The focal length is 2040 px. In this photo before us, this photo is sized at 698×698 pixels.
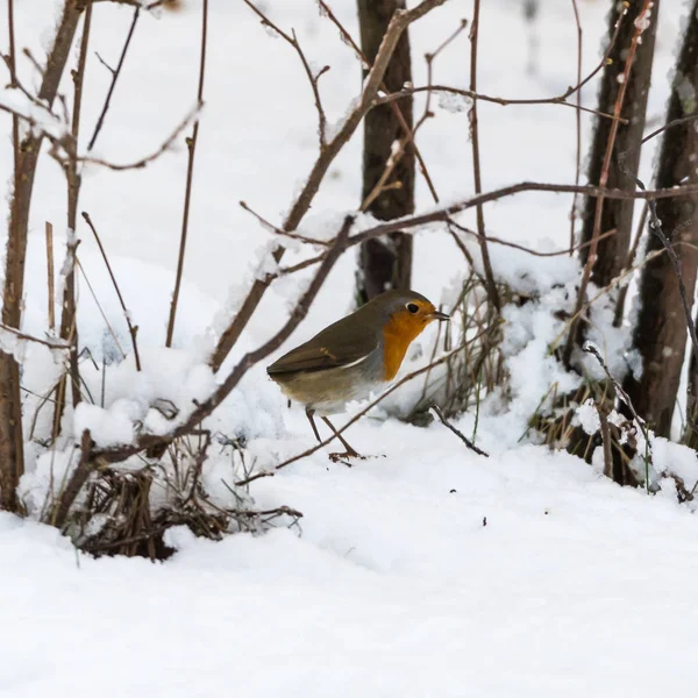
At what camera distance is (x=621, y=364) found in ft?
23.3

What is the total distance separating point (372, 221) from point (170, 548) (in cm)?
74

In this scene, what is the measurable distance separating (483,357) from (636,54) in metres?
1.11

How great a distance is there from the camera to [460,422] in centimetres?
677

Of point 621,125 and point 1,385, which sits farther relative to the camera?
point 621,125

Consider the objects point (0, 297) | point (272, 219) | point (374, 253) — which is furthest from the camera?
point (272, 219)

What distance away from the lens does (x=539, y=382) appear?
6609mm

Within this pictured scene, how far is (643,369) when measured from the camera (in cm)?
701

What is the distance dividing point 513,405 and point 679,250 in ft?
2.47

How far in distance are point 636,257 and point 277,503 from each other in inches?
129

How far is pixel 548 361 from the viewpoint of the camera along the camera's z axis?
21.9 feet

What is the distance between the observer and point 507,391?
6.75m

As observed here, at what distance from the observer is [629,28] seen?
6566 millimetres

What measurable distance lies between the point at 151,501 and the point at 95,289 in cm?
271

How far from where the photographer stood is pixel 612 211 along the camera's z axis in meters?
6.90

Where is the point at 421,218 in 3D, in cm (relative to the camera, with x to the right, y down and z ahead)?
(11, -20, 312)

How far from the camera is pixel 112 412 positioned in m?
3.56

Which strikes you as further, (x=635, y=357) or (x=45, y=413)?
(x=635, y=357)

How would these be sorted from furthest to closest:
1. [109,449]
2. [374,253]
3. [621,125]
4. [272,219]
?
[272,219] → [374,253] → [621,125] → [109,449]

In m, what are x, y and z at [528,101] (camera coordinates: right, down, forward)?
(0.34, -0.47, 3.85)

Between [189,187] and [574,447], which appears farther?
[574,447]

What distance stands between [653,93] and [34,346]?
11436 mm

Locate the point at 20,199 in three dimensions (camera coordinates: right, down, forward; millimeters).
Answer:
(-569, -259, 3535)
